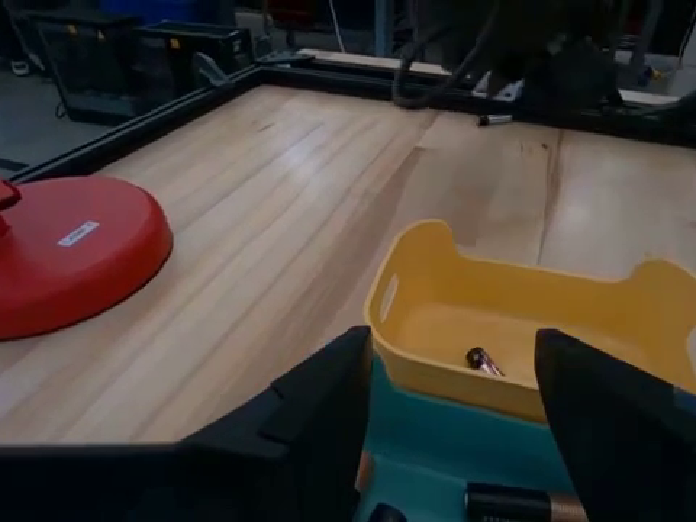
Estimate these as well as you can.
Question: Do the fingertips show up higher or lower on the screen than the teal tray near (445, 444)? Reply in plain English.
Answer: In the photo, the fingertips appear higher than the teal tray near (445, 444).

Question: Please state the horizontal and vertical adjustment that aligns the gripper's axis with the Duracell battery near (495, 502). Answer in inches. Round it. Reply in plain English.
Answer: It's 1 inch right and 4 inches down in the gripper's frame.

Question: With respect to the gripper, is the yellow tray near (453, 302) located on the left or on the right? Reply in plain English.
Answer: Easy: right.

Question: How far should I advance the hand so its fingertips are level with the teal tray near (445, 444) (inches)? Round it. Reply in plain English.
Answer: Still 3 inches.

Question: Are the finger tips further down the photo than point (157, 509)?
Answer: No.

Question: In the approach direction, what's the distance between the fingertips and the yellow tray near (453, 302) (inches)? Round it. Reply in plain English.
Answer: 6 inches forward.

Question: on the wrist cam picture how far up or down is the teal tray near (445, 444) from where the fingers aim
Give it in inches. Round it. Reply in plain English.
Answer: Go 3 inches down.

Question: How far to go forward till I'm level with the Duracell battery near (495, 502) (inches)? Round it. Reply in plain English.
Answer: 2 inches forward.

